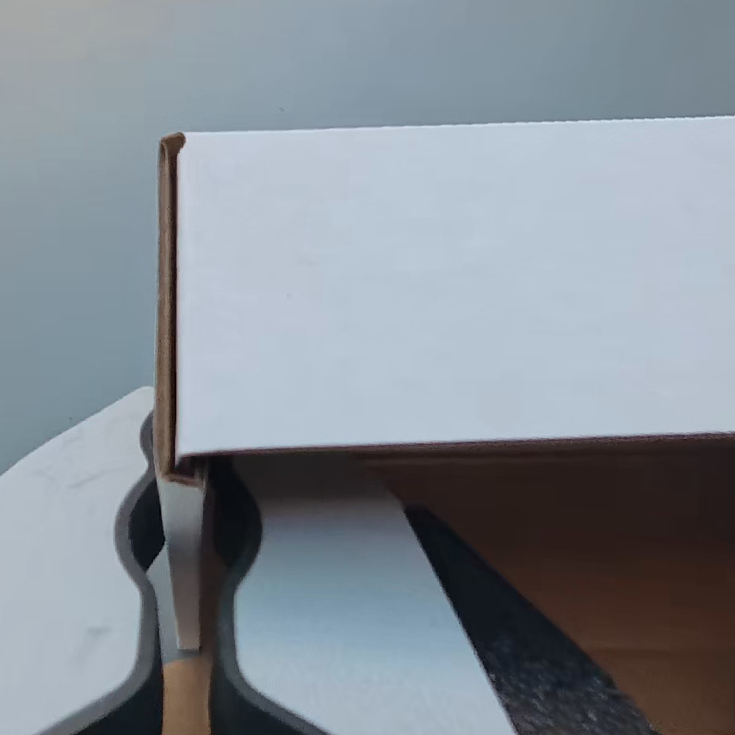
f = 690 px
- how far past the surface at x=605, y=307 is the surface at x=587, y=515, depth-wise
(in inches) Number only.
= 4
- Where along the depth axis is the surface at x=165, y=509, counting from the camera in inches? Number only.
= 4
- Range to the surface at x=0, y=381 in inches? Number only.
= 7
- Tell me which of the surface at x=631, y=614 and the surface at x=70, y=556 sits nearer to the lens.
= surface at x=70, y=556
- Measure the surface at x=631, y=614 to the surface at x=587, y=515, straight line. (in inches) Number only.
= 1
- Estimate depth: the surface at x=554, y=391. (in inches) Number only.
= 3
